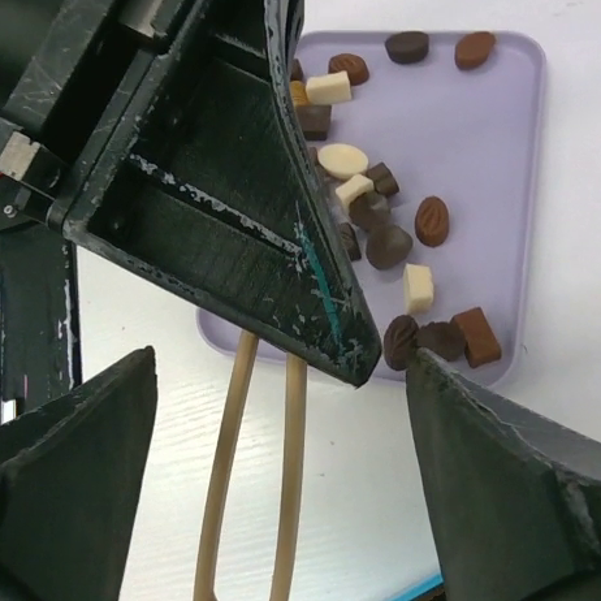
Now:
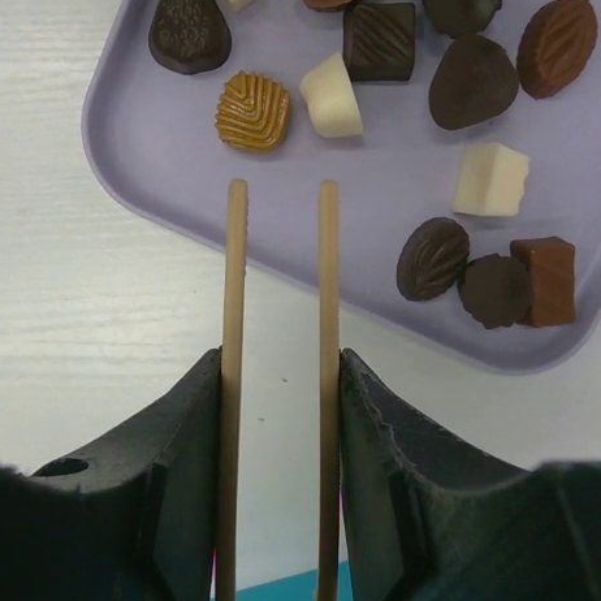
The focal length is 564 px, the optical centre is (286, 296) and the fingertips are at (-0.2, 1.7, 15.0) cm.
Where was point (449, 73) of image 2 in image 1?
[373, 245]
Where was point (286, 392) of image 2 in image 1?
[336, 452]
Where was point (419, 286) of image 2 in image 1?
[393, 353]
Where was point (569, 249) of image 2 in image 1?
[477, 309]
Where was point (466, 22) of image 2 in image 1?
[374, 221]
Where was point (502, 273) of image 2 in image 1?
[436, 330]
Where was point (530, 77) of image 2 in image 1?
[421, 236]
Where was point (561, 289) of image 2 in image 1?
[483, 334]
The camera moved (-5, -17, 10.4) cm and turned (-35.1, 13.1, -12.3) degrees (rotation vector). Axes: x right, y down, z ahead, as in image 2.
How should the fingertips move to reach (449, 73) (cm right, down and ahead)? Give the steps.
In image 1: (373, 245)
Lens distortion: small
Corrected for the turn = (373, 245) rotated by (35.1, -13.1, 12.3) degrees = (303, -163)
Parallax in y = -163 - 73 = -236 px
Pixels from centre = -163 - 296 = -459 px
Depth = (focal length · move down - pixels from centre · move ahead) / parallax = (564 · (-17) - (-459) · 10.4) / (-236) = (-9588 - (-4773.6)) / (-236) = -4814.4 / (-236) = 20.4 cm
Right of the camera = (x - centre x) · depth / focal length = (449 - 286) · 20.4 / 564 = 5.9 cm
Down from the camera = (y - centre y) · depth / focal length = (73 - 296) · 20.4 / 564 = -8.1 cm
Offset = (right, down, depth) - fingertips = (5.9, -8.1, 20.4) - (-0.2, 1.7, 15.0) = (6.1, -9.8, 5.4) cm
Would the fingertips close on that exact spot? no
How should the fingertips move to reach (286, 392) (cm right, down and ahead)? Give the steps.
In image 1: (336, 452)
Lens distortion: small
Corrected for the turn = (336, 452) rotated by (35.1, -13.1, 12.3) degrees = (206, 88)
Parallax in y = 88 - 392 = -304 px
Pixels from centre = 88 - 296 = -208 px
Depth = (focal length · move down - pixels from centre · move ahead) / parallax = (564 · (-17) - (-208) · 10.4) / (-304) = (-9588 - (-2163.2)) / (-304) = -7424.8 / (-304) = 24.4 cm
Right of the camera = (x - centre x) · depth / focal length = (286 - 286) · 24.4 / 564 = 0.0 cm
Down from the camera = (y - centre y) · depth / focal length = (392 - 296) · 24.4 / 564 = 4.2 cm
Offset = (right, down, depth) - fingertips = (0.0, 4.2, 24.4) - (-0.2, 1.7, 15.0) = (0.2, 2.5, 9.4) cm
Would the fingertips close on that exact spot? no
